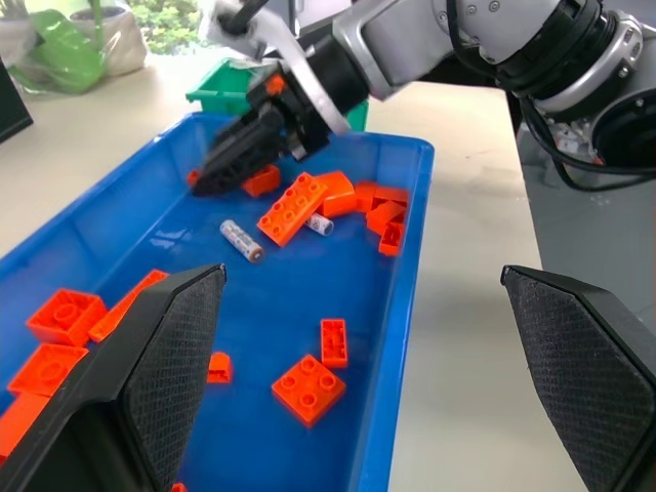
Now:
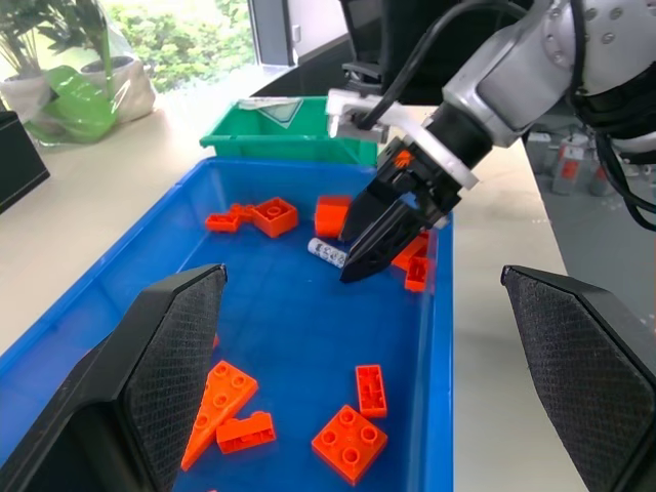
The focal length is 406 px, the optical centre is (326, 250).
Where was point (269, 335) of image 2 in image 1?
[240, 287]
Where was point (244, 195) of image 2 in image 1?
hidden
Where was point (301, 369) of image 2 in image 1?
[269, 320]
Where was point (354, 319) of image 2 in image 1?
[325, 277]
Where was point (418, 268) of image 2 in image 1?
[393, 233]
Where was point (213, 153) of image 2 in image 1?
[199, 108]
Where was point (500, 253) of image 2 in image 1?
[476, 226]
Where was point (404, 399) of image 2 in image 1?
[365, 353]
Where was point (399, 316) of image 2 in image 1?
[369, 277]
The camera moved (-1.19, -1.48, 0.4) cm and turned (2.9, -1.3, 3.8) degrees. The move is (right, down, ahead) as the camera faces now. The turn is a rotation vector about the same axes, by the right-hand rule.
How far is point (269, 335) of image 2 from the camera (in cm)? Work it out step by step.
In image 1: (240, 287)
Lens distortion: small
Without the rotation = (240, 287) rotated by (-2.9, 1.3, -3.8) degrees = (252, 313)
Disparity in y = 313 − 335 = -22 px
Pixels from centre = 313 − 250 = 63 px
Depth = (focal length × move down − pixels from centre × move ahead) / disparity = (406 × (-1.48) − 63 × 0.4) / (-22) = (-600.88 − 25.2) / (-22) = -626.08 / (-22) = 28.5 cm
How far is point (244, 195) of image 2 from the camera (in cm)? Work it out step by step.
In image 1: hidden, so can't triangulate
Estimated depth ≈ 38.3 cm
